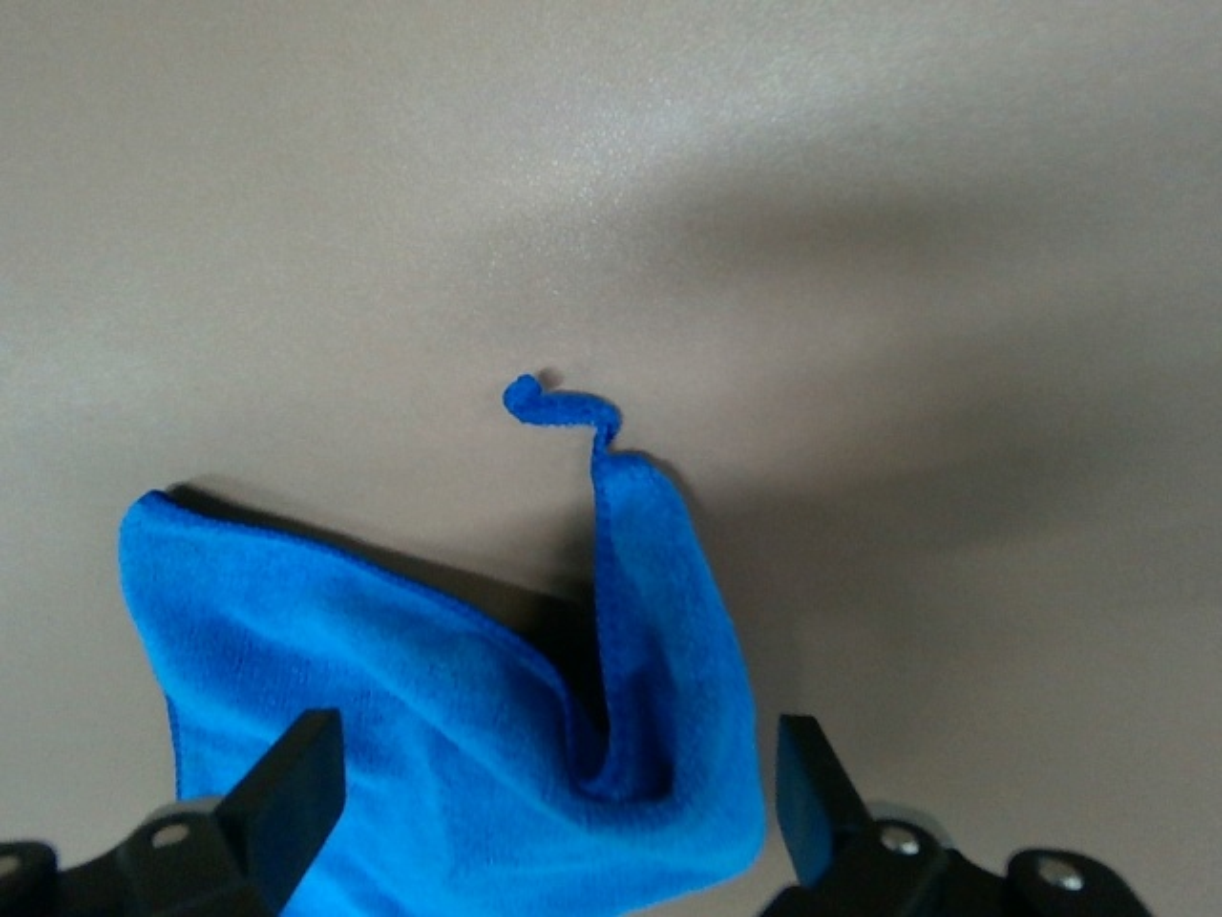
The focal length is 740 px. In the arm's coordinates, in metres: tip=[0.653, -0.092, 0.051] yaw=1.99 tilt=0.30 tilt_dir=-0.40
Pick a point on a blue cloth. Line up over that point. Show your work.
Blue cloth: at (493, 803)
Spot straight below the gripper: (596, 661)
Gap right in the image: about -0.033 m
Gap up in the image: about -0.057 m
Image right, in the arm's axes = (cos(yaw), sin(yaw)) = (cos(1.99), sin(1.99)) = (-0.407, 0.913)
Image up, in the arm's axes = (-sin(yaw), cos(yaw)) = (-0.913, -0.407)
Move = gap right * image right + gap up * image up = -0.033 * (-0.407, 0.913) + (-0.057) * (-0.913, -0.407) = (0.065, -0.007) m
New position = tip + move = (0.653, -0.092) + (0.065, -0.007) = (0.718, -0.099) m
Distance to move = sqrt(0.065^2 + (-0.007)^2) = 0.065 m
Already lined up (within 0.02 m)? 0.065 >= 0.02, so no
